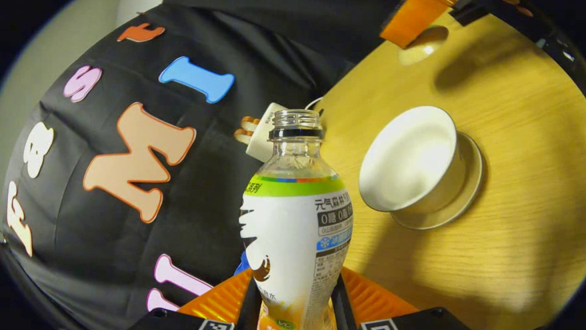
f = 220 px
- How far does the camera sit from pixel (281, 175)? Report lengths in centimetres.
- About 9.8 centimetres.
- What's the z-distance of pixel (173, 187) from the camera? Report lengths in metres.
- Depth: 0.622 metres.
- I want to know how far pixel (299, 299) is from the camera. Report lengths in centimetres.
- Pixel (299, 299) sits about 9.0 centimetres away.
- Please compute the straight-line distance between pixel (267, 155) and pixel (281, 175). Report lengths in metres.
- Straight line: 0.559 metres.
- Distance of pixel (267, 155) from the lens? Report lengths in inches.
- Close to 25.6 inches.
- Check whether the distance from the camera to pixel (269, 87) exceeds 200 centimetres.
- no
